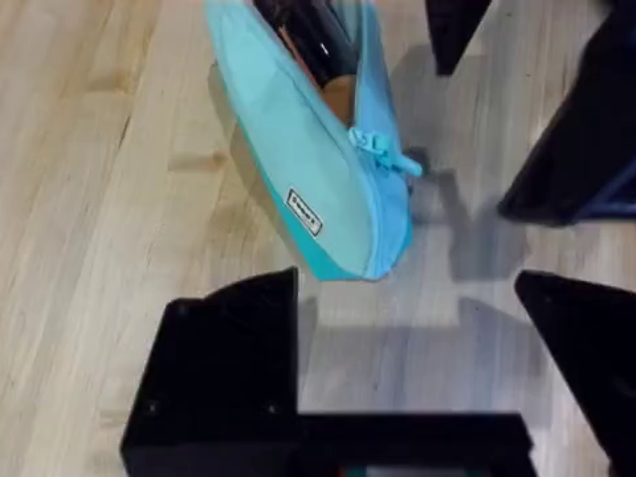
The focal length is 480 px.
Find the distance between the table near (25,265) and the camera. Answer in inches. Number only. 14.3
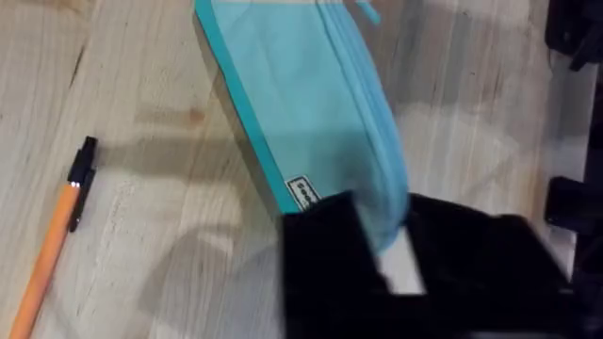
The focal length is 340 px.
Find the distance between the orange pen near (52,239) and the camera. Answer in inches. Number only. 8.8
